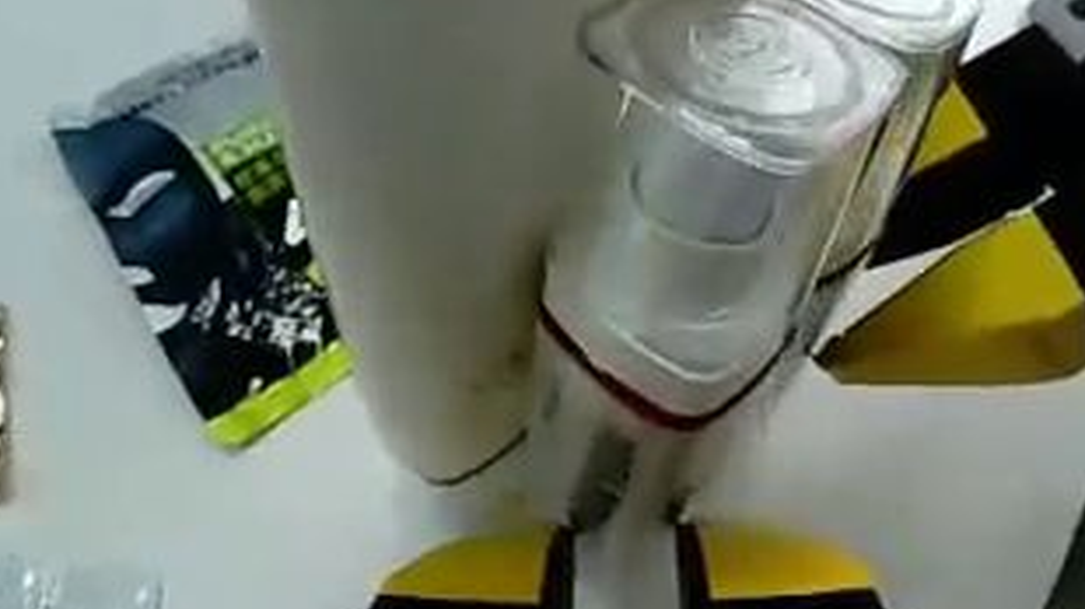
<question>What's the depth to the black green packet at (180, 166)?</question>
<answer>8.1 in.</answer>
